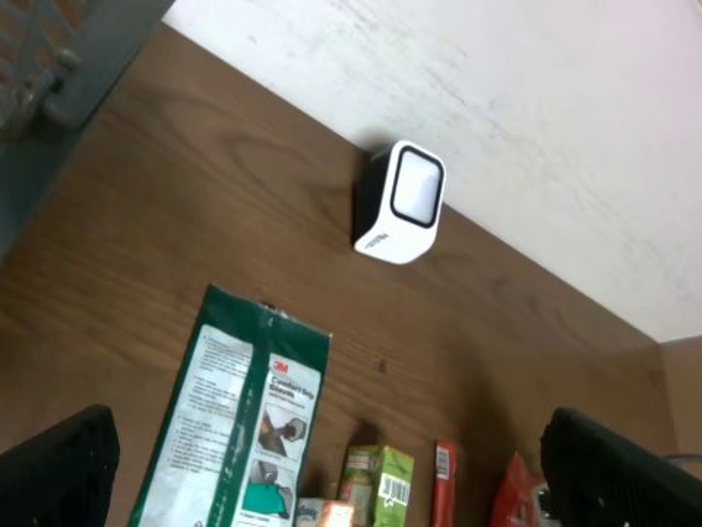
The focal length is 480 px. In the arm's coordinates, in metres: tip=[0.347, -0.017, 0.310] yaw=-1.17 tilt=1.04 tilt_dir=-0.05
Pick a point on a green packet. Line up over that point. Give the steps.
Green packet: pixel (230, 451)
Going straight down, the gripper lands at: (54, 463)
Offset right in the picture ≈ 0.125 m
Offset up in the picture ≈ 0.013 m
Picture right, in the arm's axes = (cos(yaw), sin(yaw)) = (cos(-1.17), sin(-1.17)) = (0.390, -0.921)
Picture up, in the arm's axes = (-sin(yaw), cos(yaw)) = (0.921, 0.390)
Move = offset right * picture right + offset up * picture up = 0.125 * (0.390, -0.921) + 0.013 * (0.921, 0.390) = (0.061, -0.110) m
Goal = tip + move = (0.347, -0.017) + (0.061, -0.110) = (0.408, -0.127) m
Distance to move = sqrt(0.061^2 + (-0.110)^2) = 0.126 m
Lined up already (within 0.02 m)? 0.126 >= 0.02, so no
